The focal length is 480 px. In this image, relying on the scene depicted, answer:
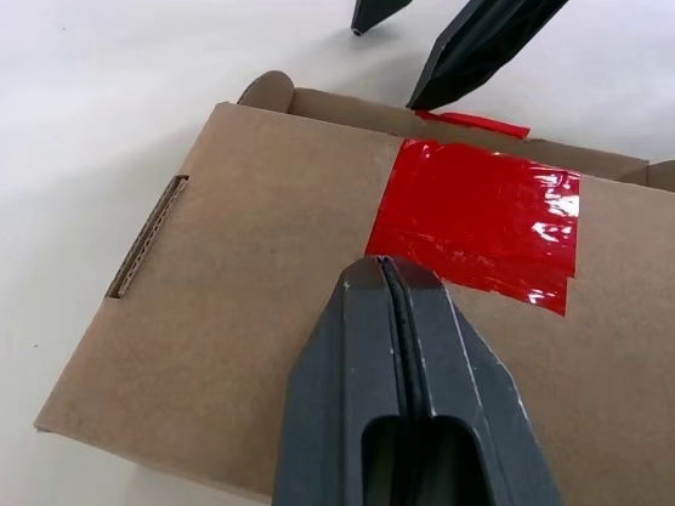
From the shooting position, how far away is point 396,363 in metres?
0.063

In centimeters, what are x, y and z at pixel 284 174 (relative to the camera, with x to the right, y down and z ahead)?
(-1.4, -2.1, 12.5)

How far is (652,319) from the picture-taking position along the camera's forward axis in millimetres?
100

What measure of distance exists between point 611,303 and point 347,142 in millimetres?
76

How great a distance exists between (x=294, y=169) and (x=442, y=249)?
44mm

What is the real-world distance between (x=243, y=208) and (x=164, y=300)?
29 mm

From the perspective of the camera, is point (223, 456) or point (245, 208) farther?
point (245, 208)

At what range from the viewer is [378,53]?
9.73 inches

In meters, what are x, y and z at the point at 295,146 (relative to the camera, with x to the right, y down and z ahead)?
(-0.011, -0.029, 0.132)

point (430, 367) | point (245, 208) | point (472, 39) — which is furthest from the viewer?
point (472, 39)

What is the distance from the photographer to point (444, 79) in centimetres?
17.7

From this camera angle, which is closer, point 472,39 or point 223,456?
point 223,456

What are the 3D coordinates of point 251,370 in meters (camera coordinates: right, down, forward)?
(-0.017, 0.023, 0.095)

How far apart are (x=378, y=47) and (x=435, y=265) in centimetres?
18.0

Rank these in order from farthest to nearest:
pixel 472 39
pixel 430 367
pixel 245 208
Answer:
pixel 472 39 → pixel 245 208 → pixel 430 367

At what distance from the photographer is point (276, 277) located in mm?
107

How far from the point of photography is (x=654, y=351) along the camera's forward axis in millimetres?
97

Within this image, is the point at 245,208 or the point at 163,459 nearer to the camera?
the point at 163,459

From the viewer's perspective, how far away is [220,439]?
8.8 cm

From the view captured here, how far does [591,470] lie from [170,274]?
0.094 meters

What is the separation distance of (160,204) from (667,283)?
120mm

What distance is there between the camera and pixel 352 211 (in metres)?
0.117

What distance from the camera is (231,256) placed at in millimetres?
111
